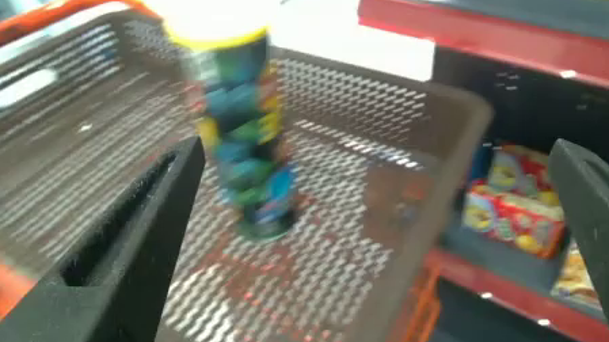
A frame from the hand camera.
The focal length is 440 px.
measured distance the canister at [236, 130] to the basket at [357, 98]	20.4 cm
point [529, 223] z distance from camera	70.6 cm
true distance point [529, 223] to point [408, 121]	36.2 cm
